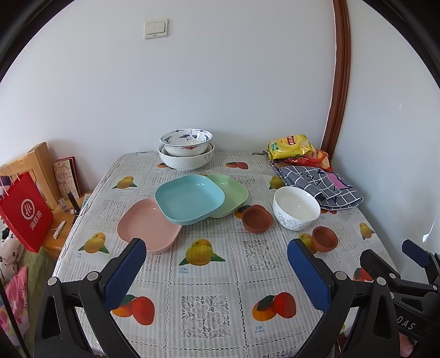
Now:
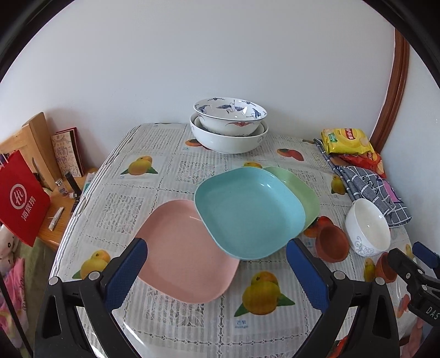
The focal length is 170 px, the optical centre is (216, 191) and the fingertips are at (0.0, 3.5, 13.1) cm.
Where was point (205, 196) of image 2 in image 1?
[162, 194]
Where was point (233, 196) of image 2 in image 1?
[180, 193]
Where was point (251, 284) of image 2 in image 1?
[192, 246]
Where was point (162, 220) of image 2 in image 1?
[136, 212]
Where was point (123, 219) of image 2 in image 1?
[114, 213]
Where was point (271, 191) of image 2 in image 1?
[204, 187]
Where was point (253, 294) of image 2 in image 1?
[193, 252]
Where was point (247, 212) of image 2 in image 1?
[188, 201]
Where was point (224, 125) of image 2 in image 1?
[179, 150]
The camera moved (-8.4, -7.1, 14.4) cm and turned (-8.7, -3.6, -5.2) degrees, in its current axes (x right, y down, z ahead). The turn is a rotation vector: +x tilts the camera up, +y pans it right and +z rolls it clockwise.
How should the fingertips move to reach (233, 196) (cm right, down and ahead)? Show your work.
Same point in image 1: (180, 193)
Lens distortion: small
Corrected for the turn = (180, 193) rotated by (8.7, 3.6, 5.2) degrees = (192, 164)
Disparity in x = 192 - 233 = -41 px
Pixels from centre = 192 - 216 = -24 px
Depth = (focal length * move right - pixels from centre * move ahead) / disparity = (170 * (-8.4) - (-24) * 14.4) / (-41) = (-1428 - (-345.6)) / (-41) = -1082.4 / (-41) = 26.4 cm
Right of the camera = (x - centre x) * depth / focal length = (233 - 216) * 26.4 / 170 = 2.6 cm
Down from the camera = (y - centre y) * depth / focal length = (196 - 191) * 26.4 / 170 = 0.8 cm
Offset = (right, down, depth) - fingertips = (2.6, 0.8, 26.4) - (0.0, 3.5, 13.1) = (2.6, -2.7, 13.3) cm
If I closed now, would that point be between the fingertips? no
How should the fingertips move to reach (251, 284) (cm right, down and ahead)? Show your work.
Same point in image 1: (192, 246)
Lens distortion: too large to triangulate
Depth by eye: about 20.4 cm
Right of the camera: about 4.7 cm
Down from the camera: about 12.6 cm
Offset = (right, down, depth) - fingertips = (4.7, 12.6, 20.4) - (0.0, 3.5, 13.1) = (4.7, 9.1, 7.3) cm
If I closed now, would that point be between the fingertips? no
